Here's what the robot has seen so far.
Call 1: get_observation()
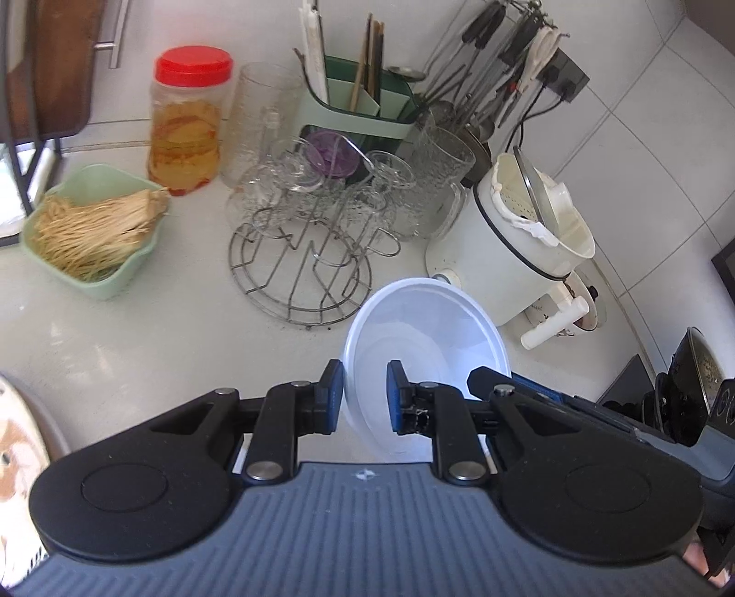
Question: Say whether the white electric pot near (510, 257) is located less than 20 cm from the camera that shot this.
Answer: no

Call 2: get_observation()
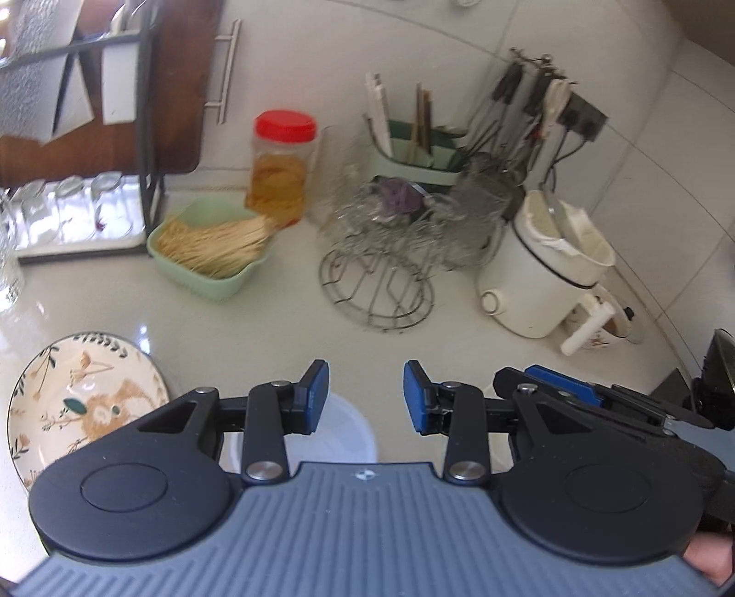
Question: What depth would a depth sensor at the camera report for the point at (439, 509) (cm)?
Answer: The camera is 5 cm from the point at (439, 509).

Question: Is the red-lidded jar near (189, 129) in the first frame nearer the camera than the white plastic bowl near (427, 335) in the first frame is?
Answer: no

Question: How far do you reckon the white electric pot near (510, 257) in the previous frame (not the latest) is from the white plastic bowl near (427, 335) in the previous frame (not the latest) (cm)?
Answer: roughly 19 cm

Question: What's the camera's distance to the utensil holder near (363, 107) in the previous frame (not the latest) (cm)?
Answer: 39 cm or so.

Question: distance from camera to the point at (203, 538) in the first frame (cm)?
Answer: 4 cm from the camera.

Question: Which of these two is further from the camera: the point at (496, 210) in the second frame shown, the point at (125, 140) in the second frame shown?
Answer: The point at (496, 210) in the second frame shown lies farther out.

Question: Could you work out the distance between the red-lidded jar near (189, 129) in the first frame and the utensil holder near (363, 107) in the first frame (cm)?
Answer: ~21 cm

